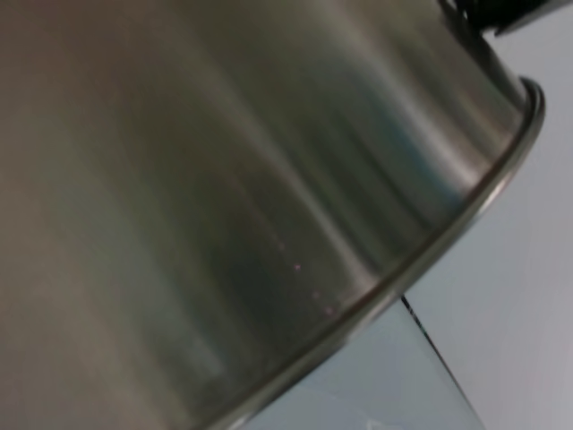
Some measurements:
Q1. Checking: how far is pixel (x=546, y=168) from my camera right now? (in inches) Round it.
A1. 26 in

Q2. Depth to pixel (x=517, y=236), please. (in inches) Round it.
A2. 28 in

Q3. At what distance from the camera does pixel (x=505, y=384) appear? (in inches) Round it.
A3. 30 in

Q4. Depth of pixel (x=327, y=391) from the viewer? (in inches) Round it.
A4. 26 in

